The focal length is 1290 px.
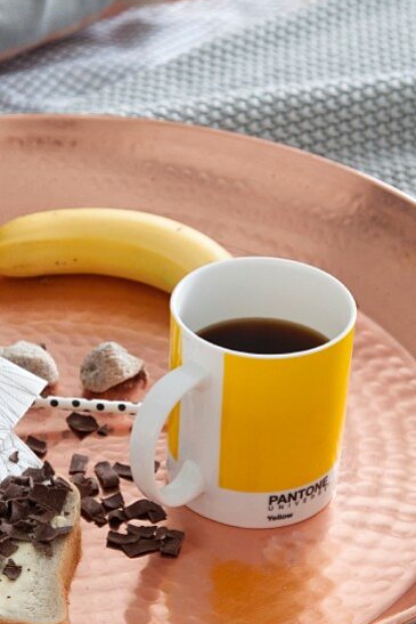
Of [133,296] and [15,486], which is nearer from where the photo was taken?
[15,486]

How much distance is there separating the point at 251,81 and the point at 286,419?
2.07 feet

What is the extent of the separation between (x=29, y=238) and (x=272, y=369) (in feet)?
1.11

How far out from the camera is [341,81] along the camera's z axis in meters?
1.25

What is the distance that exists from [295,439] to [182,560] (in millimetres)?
100

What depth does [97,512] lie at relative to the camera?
2.63 ft

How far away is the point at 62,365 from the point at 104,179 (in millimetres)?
244

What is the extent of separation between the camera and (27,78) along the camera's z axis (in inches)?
54.3

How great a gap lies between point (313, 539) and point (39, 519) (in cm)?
17

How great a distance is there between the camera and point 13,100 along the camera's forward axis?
1340 millimetres

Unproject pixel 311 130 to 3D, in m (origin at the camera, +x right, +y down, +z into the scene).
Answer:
(0.10, -0.17, 1.22)

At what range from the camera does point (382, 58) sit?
1373mm

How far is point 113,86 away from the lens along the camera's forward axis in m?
1.33

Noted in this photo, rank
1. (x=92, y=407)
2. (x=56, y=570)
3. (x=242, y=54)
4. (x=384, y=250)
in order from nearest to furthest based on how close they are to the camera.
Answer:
1. (x=56, y=570)
2. (x=92, y=407)
3. (x=384, y=250)
4. (x=242, y=54)

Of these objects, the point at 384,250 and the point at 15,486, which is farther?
the point at 384,250

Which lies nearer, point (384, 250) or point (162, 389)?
point (162, 389)

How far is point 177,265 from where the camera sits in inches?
39.8

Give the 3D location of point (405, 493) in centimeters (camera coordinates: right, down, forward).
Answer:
(13, 12, 86)

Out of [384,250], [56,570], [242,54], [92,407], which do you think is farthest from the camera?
[242,54]

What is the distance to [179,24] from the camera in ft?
4.97

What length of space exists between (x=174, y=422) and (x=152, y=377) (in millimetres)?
127

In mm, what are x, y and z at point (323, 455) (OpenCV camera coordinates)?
(72, 90, 807)

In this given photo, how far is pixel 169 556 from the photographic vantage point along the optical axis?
2.55 feet
